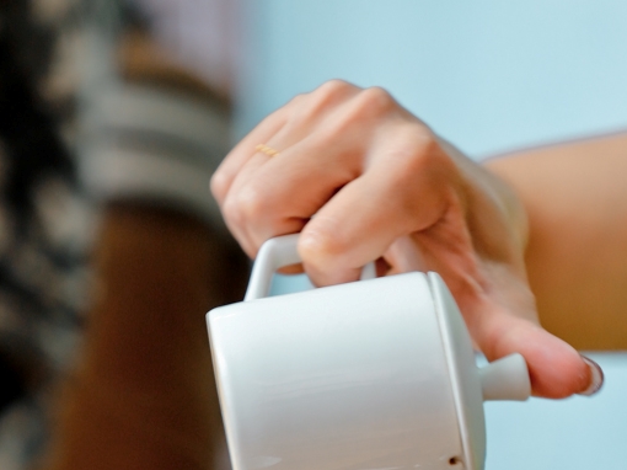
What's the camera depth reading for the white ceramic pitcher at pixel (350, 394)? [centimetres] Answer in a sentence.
From the viewpoint of this photo, the white ceramic pitcher at pixel (350, 394) is 65.4 centimetres away.
